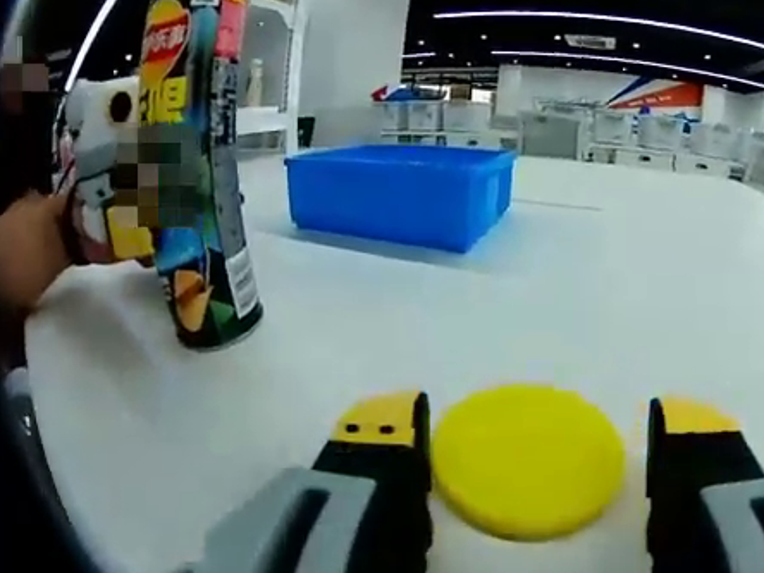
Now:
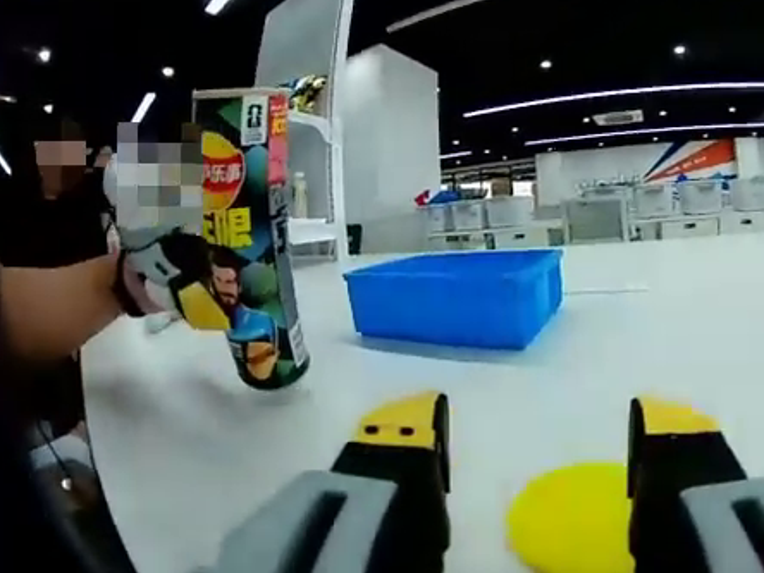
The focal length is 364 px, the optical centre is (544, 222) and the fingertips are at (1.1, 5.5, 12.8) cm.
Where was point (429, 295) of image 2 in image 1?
[373, 187]
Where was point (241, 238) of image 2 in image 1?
[172, 115]
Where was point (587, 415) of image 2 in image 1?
[531, 333]
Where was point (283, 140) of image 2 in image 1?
[239, 10]
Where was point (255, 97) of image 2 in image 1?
out of view
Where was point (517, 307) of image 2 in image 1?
[462, 208]
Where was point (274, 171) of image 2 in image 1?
[224, 41]
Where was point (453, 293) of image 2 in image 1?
[398, 187]
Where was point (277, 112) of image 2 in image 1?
out of view
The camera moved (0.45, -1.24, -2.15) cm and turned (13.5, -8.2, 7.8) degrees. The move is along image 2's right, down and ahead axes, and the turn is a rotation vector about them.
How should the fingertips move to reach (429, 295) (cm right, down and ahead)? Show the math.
Match in image 1: (373, 187)
Lens distortion: small
Corrected for the turn = (373, 187) rotated by (-13.5, 8.2, -7.8) degrees = (434, 292)
Parallax in x = 434 - 429 = 5 px, too small to triangulate
Depth ~ 34.0 cm
Right of the camera ~ -11.3 cm
Down from the camera ~ 7.1 cm
Offset = (right, down, depth) - fingertips = (-11.3, 7.1, 34.0) - (1.1, 5.5, 12.8) = (-12.4, 1.6, 21.2) cm
Between the fingers? no
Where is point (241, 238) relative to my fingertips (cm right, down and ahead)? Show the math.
Match in image 1: (172, 115)
Lens distortion: too large to triangulate
Depth ~ 16.4 cm
Right of the camera ~ -18.4 cm
Down from the camera ~ 1.0 cm
Offset = (right, down, depth) - fingertips = (-18.4, 1.0, 16.4) - (1.1, 5.5, 12.8) = (-19.5, -4.5, 3.6) cm
Between the fingers? no
